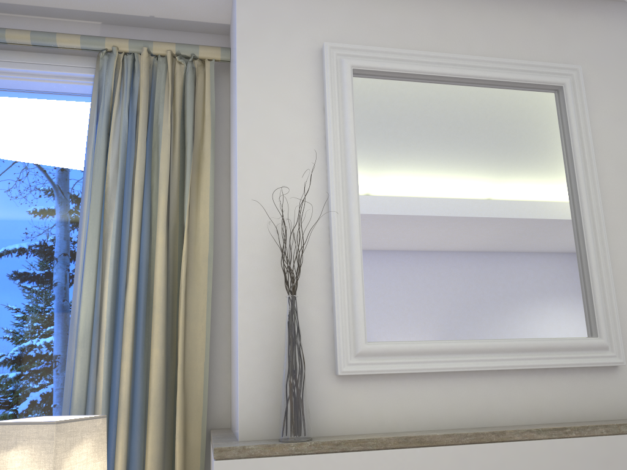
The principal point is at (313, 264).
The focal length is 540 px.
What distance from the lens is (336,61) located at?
1555mm

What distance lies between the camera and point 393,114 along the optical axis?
1574 millimetres

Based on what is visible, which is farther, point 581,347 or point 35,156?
point 35,156

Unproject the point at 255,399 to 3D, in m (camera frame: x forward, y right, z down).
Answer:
(1.34, -0.14, 0.34)

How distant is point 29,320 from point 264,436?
0.90 meters

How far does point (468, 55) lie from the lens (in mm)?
1646

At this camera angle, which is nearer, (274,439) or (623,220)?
(274,439)

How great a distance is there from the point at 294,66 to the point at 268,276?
2.03 ft

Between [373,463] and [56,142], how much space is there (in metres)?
1.46

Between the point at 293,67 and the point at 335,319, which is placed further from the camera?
the point at 293,67

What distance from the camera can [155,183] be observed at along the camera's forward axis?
67.6 inches

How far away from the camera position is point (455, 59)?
5.37ft

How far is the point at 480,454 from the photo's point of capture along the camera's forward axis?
1.32 meters

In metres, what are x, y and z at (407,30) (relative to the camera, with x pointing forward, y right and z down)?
(1.66, 0.29, -0.71)

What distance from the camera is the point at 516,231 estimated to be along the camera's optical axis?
1.58m

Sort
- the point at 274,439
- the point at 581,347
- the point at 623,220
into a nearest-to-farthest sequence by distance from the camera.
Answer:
the point at 274,439
the point at 581,347
the point at 623,220

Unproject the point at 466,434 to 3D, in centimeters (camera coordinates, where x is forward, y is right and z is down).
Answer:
(133, 37, 42)

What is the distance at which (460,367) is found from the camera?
1.43m

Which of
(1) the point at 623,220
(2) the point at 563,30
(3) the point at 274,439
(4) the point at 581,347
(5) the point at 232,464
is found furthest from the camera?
(2) the point at 563,30

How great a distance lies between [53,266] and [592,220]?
1.68 m

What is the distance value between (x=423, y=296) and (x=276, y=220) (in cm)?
45

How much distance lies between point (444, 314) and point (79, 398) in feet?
3.46

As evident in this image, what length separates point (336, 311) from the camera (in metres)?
1.40
